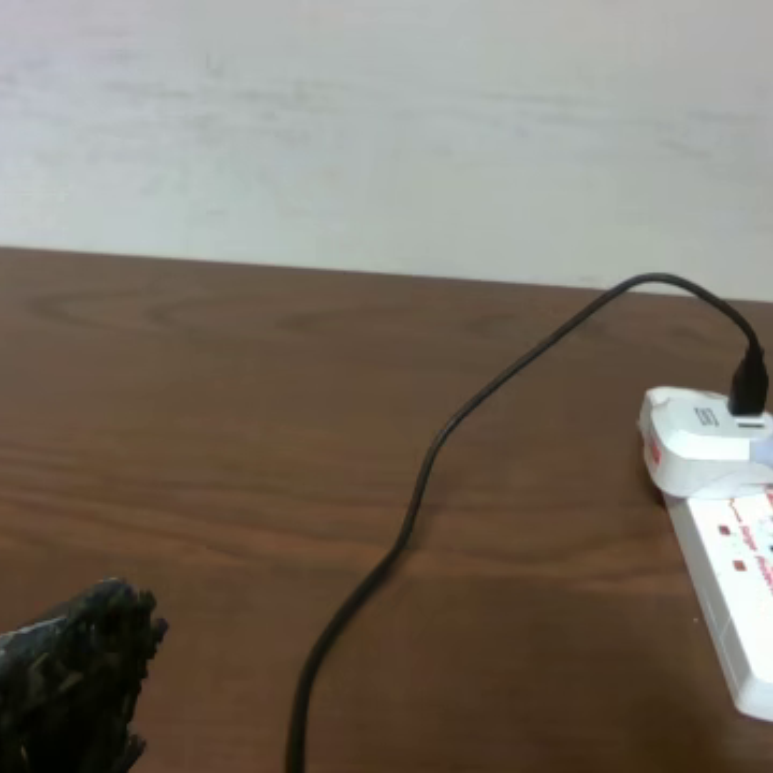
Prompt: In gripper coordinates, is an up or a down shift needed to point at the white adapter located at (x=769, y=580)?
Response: down

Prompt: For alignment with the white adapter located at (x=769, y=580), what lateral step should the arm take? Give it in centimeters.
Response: right 12.2 cm

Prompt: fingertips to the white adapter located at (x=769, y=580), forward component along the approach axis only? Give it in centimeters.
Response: around 15.8 cm

